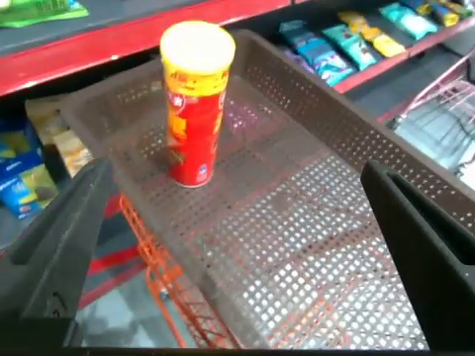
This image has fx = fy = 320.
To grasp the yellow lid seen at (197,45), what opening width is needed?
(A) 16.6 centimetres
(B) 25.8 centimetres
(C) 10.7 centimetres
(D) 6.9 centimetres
D
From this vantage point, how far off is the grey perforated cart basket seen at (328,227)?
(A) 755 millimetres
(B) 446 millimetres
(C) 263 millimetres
B
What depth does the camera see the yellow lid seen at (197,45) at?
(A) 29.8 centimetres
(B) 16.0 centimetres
A
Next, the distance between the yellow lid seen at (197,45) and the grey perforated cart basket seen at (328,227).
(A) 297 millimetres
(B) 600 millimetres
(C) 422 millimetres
A
